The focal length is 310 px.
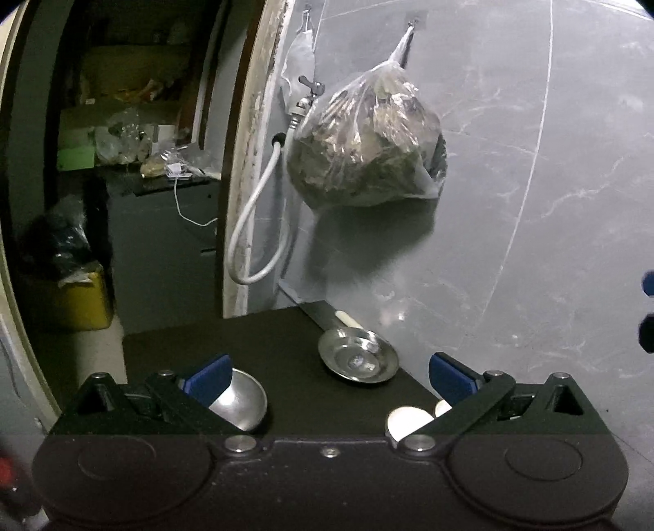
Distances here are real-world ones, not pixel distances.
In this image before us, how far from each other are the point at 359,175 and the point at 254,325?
1.186ft

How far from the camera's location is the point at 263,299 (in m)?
0.95

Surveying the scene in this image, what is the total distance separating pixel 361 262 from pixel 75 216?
1.53 m

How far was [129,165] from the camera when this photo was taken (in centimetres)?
137.5

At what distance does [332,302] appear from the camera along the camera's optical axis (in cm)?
73.0

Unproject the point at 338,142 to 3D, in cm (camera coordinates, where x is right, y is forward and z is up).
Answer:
(1.1, 43.1, 20.6)

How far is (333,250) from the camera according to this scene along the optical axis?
0.71 metres

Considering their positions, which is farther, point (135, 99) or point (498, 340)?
point (135, 99)

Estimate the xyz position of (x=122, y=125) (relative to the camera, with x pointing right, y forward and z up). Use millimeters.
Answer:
(-1196, 1285, 883)

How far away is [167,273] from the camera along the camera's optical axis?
3.537ft

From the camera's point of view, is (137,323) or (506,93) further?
(137,323)

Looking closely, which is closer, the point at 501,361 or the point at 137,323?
the point at 501,361

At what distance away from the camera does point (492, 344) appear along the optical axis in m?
0.42

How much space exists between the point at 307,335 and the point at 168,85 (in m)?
1.68

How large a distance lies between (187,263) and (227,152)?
0.53m

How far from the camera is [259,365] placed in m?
0.51

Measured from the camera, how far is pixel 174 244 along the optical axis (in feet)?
3.43

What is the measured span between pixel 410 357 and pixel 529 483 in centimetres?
54.7

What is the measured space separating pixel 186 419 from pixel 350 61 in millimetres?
698

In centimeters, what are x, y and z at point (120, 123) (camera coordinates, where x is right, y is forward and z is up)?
(-120.8, 127.1, 89.1)

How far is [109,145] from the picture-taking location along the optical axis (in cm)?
124.7

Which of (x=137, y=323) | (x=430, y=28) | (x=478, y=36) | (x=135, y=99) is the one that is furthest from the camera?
(x=135, y=99)

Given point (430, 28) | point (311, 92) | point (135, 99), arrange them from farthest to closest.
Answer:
point (135, 99) → point (311, 92) → point (430, 28)
